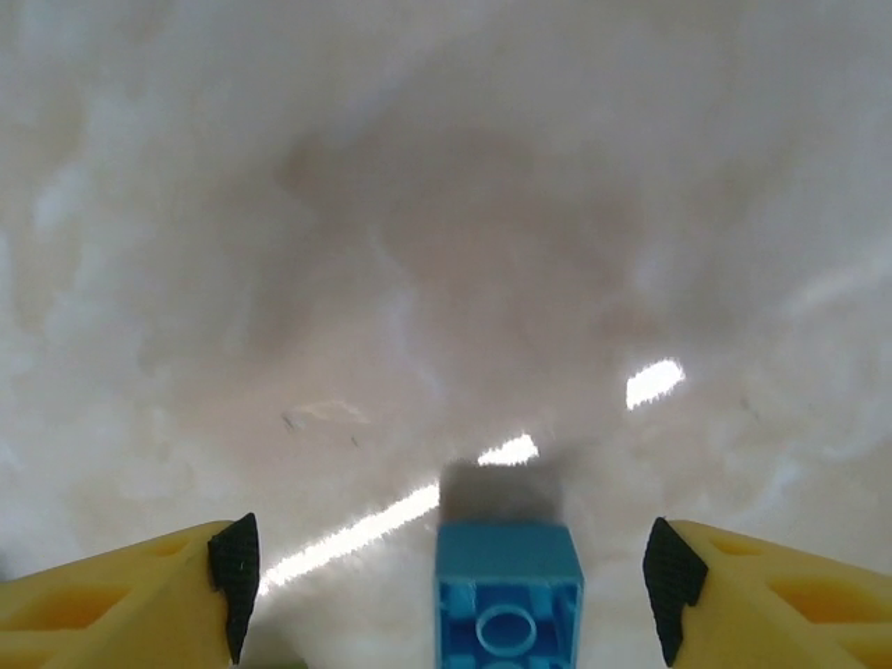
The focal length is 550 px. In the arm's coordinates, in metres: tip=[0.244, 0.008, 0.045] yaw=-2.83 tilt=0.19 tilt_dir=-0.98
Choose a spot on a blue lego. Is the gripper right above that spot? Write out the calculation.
Blue lego: at (509, 579)
Spot straight below the gripper: (457, 444)
Offset right in the picture ≈ 0.011 m
Offset up in the picture ≈ -0.020 m
Picture right, in the arm's axes = (cos(yaw), sin(yaw)) = (cos(-2.83), sin(-2.83)) = (-0.952, -0.307)
Picture up, in the arm's axes = (-sin(yaw), cos(yaw)) = (0.307, -0.952)
Move = offset right × picture right + offset up × picture up = 0.011 × (-0.952, -0.307) + (-0.020) × (0.307, -0.952) = (-0.017, 0.016) m
Goal = tip + move = (0.244, 0.008) + (-0.017, 0.016) = (0.227, 0.024) m
Distance to move = √((-0.017)² + 0.016²) = 0.023 m
Lined up (within 0.02 m)? 0.023 ≥ 0.02, so no
